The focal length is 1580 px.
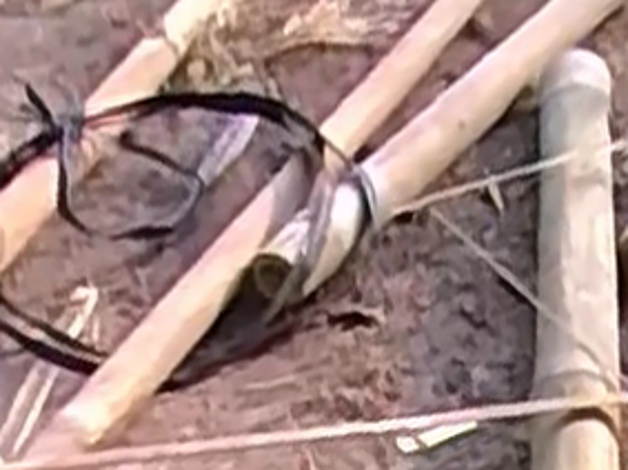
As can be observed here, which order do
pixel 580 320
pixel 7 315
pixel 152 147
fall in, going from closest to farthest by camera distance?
pixel 580 320 → pixel 7 315 → pixel 152 147

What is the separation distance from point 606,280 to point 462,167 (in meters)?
0.296

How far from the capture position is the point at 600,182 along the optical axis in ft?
4.378

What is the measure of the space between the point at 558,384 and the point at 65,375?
39.2 centimetres

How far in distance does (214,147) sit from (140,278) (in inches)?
9.18

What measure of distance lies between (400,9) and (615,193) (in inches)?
18.59

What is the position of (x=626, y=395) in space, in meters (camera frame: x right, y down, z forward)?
(0.227, 0.116, 1.128)

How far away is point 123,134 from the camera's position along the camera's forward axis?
1557 millimetres

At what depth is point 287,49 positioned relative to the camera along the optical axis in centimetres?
161.7

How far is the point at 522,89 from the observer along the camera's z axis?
1563 mm

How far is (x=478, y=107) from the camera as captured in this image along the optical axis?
1517 mm

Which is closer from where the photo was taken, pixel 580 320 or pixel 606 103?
pixel 580 320

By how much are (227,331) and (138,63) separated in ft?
1.320

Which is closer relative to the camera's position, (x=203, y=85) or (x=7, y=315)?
(x=7, y=315)

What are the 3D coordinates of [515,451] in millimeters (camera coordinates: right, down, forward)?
(145, 156, 1125)

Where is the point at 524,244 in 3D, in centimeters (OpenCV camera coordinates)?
(18.5, 0.8, 138.2)

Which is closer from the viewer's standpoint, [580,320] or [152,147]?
[580,320]

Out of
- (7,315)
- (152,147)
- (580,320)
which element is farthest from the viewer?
(152,147)

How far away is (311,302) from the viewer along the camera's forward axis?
1.294 meters

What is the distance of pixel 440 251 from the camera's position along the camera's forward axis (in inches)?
54.17

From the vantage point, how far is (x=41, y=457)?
1.093 m

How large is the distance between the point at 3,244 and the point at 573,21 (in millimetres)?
643

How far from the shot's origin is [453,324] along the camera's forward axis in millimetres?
1321
